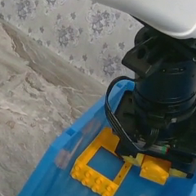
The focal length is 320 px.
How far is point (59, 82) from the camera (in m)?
0.59
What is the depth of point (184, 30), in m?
0.18
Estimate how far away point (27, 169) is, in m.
0.42
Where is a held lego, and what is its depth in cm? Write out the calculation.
Position in the image: (153, 170)
Endpoints: (141, 166), (169, 174)
Apparent size = sqrt((169 - 141)**2 + (174 - 166)**2) = 29 px
Actual size ~ 3.2 cm
Depth = focal length * actual size / apparent size = 320 * 3.2 / 29 = 35.3 cm
